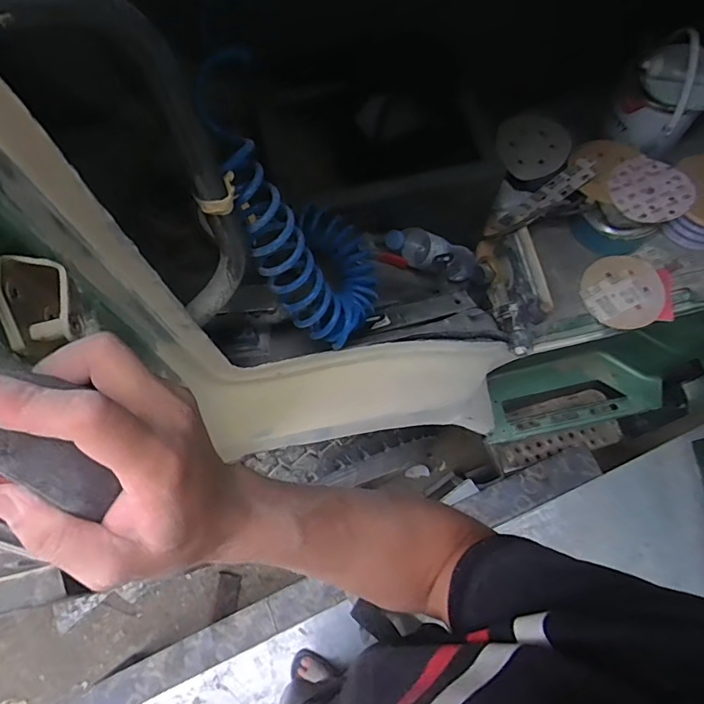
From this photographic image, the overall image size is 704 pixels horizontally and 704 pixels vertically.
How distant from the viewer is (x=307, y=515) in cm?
32.0

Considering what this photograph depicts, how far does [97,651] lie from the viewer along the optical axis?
6.234ft

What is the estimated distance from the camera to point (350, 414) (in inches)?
28.03

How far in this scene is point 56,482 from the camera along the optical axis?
211 millimetres

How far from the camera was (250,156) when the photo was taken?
1.408 feet

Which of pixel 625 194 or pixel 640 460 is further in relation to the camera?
pixel 640 460

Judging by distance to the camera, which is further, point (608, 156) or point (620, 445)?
point (620, 445)

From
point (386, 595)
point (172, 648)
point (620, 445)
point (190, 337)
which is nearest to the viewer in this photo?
point (386, 595)

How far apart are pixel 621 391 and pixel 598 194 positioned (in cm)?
62.4

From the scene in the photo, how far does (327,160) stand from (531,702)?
0.792 meters

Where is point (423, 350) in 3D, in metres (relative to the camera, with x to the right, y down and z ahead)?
(0.094, -0.002, 0.671)

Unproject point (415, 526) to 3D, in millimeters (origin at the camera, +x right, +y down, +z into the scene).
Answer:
(47, 130, 377)

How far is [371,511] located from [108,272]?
248 mm

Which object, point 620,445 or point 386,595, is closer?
point 386,595

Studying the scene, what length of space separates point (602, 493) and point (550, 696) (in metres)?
1.312

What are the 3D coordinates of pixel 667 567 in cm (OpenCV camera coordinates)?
(82.5, 56.5, 132.3)

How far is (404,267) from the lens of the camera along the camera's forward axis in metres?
0.832

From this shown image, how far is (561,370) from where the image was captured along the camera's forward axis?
1392mm

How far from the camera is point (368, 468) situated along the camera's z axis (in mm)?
1347

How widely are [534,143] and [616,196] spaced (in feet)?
0.593

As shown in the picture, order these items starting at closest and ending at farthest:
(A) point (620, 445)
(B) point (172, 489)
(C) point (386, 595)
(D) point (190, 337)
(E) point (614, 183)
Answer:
(B) point (172, 489) → (C) point (386, 595) → (D) point (190, 337) → (E) point (614, 183) → (A) point (620, 445)

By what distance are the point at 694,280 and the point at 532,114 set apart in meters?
0.440

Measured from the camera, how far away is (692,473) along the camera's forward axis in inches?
51.98
